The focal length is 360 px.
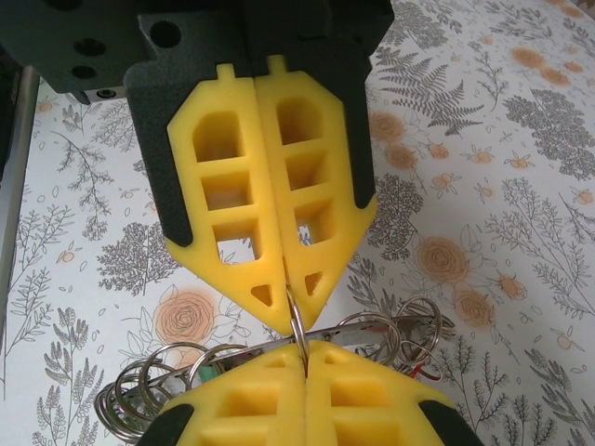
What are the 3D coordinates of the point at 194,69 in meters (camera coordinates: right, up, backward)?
(-0.022, 0.033, -0.077)

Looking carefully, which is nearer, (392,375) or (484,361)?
(392,375)

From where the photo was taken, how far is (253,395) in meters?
0.071

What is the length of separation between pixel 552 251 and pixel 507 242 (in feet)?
0.124

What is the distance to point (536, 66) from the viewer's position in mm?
434

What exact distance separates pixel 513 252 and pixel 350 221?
0.257m

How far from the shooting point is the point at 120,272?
257 millimetres

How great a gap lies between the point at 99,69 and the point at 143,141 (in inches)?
1.34

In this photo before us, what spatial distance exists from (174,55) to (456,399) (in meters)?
0.247

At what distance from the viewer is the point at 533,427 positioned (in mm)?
223

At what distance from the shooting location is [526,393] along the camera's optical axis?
234mm

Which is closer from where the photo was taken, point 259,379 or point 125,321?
point 259,379

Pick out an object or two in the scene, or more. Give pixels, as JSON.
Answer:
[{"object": "flat metal band", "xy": [409, 327]}]

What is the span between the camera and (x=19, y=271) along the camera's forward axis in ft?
0.829

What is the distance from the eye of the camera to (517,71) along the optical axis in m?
0.425

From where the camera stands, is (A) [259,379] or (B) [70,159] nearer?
(A) [259,379]

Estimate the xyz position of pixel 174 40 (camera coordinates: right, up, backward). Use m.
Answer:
(-0.028, 0.040, -0.080)

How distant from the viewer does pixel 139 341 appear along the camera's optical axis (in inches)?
9.20
